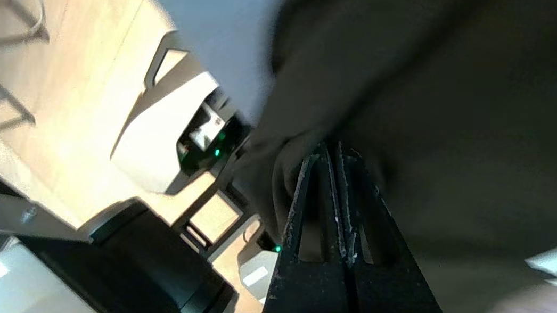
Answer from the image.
Distance, the spot at (459, 89) to the spot at (163, 250)? Use a full sentence. A string stretched from the spot at (459, 89) to the spot at (163, 250) would measure 321 mm.
Looking at this photo, what's the depth of the spot at (525, 228)? Use a full sentence. The distance from the camera to the spot at (525, 228) comes out to 149 mm.
Any idea how far the spot at (525, 228) is from the spot at (395, 311)? Use a full sentence. The actual distance between the spot at (525, 228) and the spot at (395, 311) is close to 120 mm.
What is the depth value of the spot at (163, 250)? Use a full sentence. Measured from the camera, the spot at (163, 250) is 357 mm away.
Guess how far the spot at (474, 182) is from the lens. Use a full sentence. The camera is separated from the spot at (474, 182) by 145 mm.
